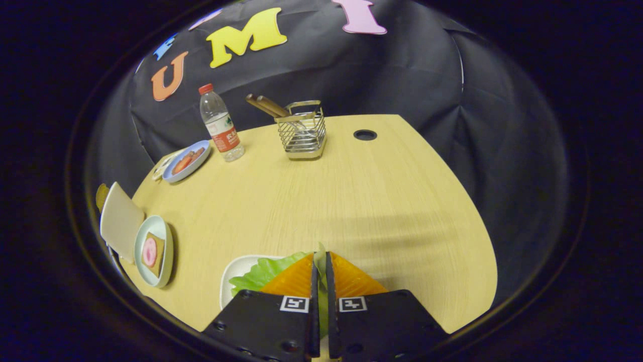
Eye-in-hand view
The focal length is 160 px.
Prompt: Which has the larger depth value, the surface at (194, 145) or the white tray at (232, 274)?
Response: Probably the surface at (194, 145).

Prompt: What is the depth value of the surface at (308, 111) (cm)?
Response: About 59.0 centimeters from the camera.

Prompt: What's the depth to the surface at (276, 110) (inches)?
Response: It's about 9.0 inches away.

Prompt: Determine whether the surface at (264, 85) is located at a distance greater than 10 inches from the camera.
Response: yes

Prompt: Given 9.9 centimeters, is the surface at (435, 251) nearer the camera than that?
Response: no

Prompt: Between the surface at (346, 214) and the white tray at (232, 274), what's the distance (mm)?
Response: My estimate is 181 millimeters.

